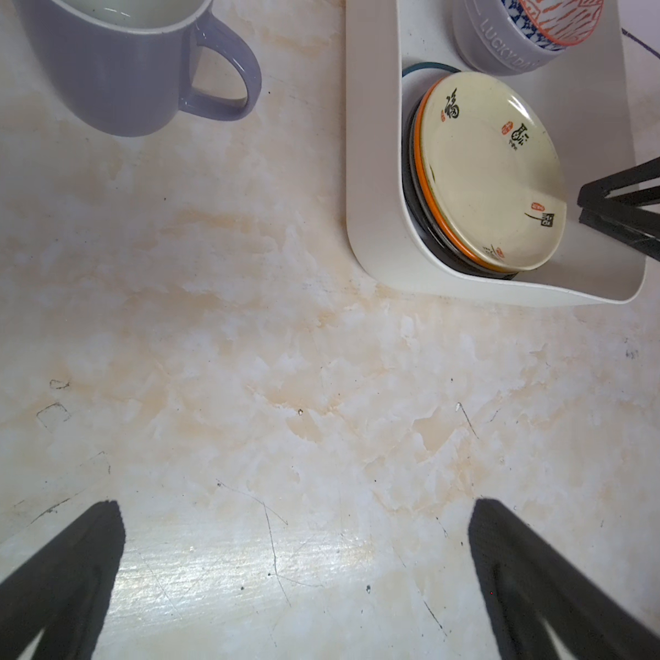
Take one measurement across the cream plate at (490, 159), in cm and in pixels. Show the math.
Real span ≈ 15.5 cm
Edges: (456, 74), (528, 270)
Span in pixels = sqrt((528 - 456)^2 + (270 - 74)^2) = 209 px
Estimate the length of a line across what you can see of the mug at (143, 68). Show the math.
Real span ≈ 10.7 cm
Edges: (43, 68), (259, 68)
Span in pixels = 259 - 43 = 216 px
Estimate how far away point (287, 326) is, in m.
0.255
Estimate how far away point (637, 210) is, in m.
0.257
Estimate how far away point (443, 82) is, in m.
0.282
